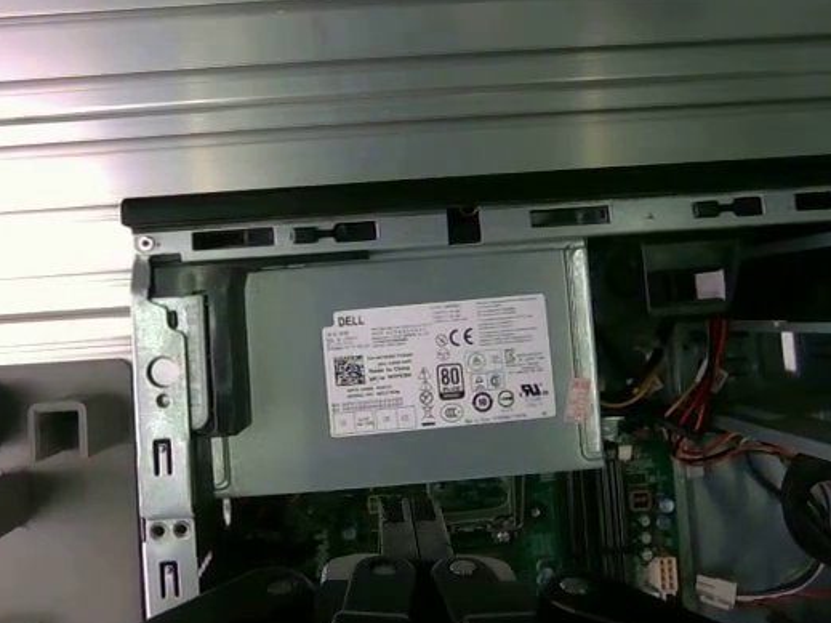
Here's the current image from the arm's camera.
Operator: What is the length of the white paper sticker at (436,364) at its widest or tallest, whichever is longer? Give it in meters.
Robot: approximately 0.077 m
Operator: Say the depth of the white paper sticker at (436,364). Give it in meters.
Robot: approximately 0.216 m
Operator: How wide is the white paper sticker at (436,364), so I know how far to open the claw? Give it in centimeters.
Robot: approximately 4.2 cm
